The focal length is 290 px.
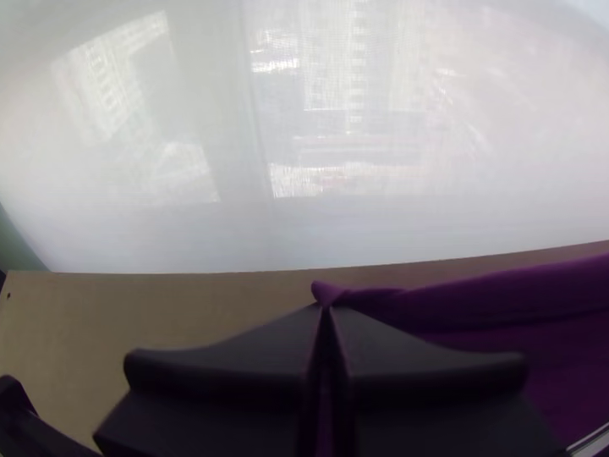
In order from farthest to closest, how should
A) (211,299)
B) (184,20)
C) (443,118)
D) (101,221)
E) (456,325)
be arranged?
(101,221), (443,118), (184,20), (211,299), (456,325)

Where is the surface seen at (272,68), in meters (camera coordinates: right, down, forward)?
(-0.038, -0.179, 0.293)

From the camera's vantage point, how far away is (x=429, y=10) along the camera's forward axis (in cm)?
23.5

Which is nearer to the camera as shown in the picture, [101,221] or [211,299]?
[211,299]

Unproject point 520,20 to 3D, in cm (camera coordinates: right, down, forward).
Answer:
(25.5, -25.7, 21.0)

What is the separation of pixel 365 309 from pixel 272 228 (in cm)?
35.2

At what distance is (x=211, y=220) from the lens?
1.485ft

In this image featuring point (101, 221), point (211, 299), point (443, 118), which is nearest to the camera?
point (211, 299)

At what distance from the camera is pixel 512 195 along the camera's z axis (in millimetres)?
412

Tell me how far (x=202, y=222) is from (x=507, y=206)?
52.6 centimetres

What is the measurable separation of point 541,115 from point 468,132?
13.4cm

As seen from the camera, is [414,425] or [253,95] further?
[253,95]

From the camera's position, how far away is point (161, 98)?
309 mm

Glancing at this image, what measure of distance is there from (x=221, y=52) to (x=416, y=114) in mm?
247

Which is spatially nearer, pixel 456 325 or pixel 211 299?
pixel 456 325

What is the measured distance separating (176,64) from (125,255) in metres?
0.359

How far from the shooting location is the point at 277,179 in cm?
40.9

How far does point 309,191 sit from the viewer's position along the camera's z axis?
424mm

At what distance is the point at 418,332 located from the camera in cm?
12.3

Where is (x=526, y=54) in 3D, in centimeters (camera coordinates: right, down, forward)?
(28.1, -23.0, 24.4)

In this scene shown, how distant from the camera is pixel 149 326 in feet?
0.459

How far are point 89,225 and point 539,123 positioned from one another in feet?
2.522

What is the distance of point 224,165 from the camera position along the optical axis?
0.387 m
